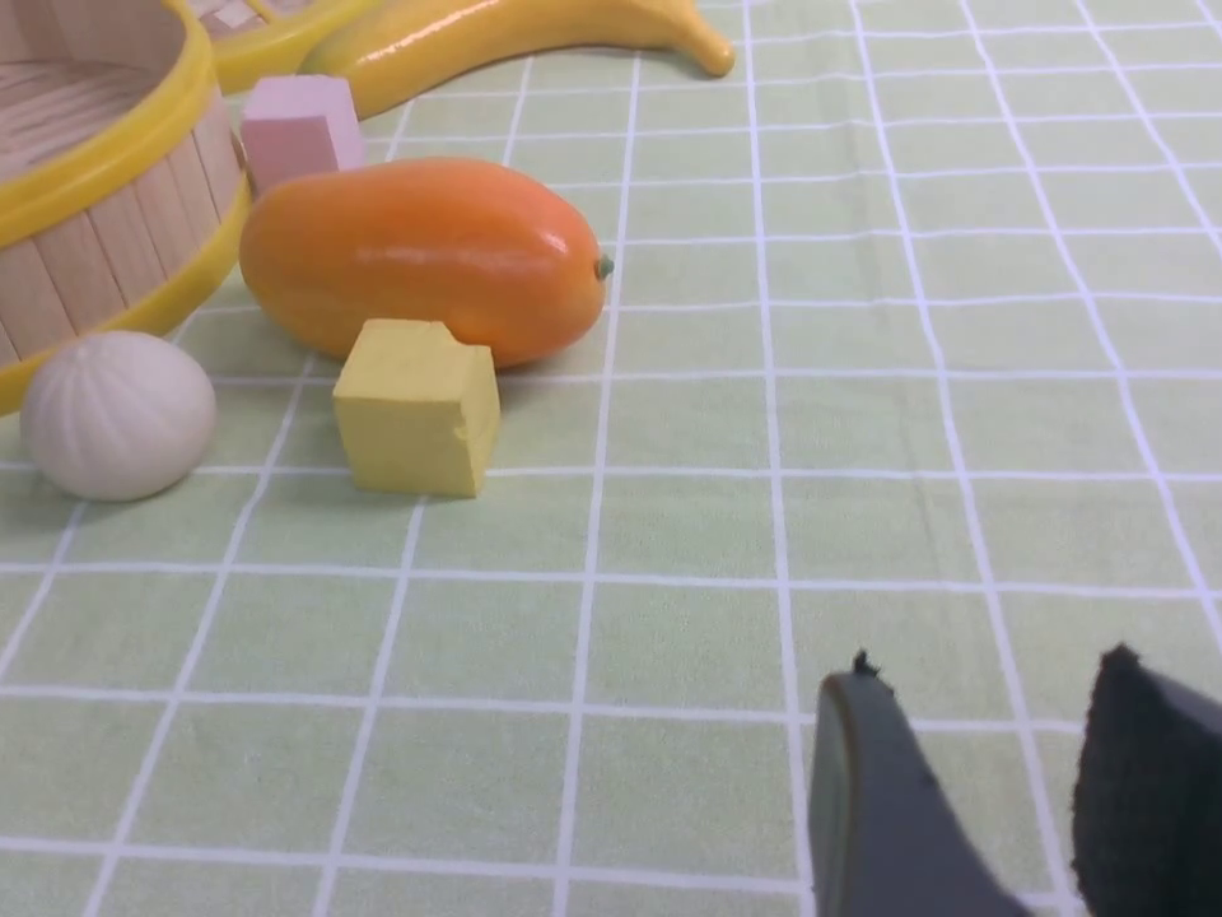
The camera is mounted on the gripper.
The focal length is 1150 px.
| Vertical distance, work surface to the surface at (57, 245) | 47 millimeters |
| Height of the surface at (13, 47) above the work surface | 36 millimeters |
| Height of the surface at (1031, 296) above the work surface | 0 millimeters |
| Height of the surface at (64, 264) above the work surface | 40 millimeters |
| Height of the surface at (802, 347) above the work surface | 0 millimeters |
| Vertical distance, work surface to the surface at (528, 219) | 54 millimeters |
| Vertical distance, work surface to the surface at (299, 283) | 36 millimeters |
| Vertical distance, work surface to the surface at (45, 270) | 41 millimeters |
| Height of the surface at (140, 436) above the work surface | 24 millimeters |
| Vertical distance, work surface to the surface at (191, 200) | 34 millimeters |
